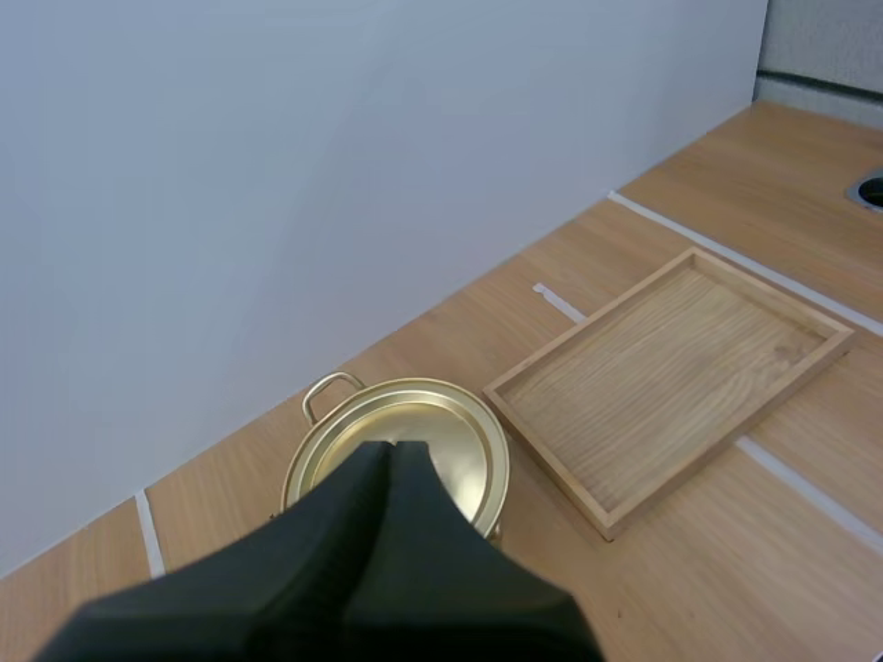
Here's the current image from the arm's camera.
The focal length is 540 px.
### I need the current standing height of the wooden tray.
0.024 m.

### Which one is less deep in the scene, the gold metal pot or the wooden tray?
The gold metal pot.

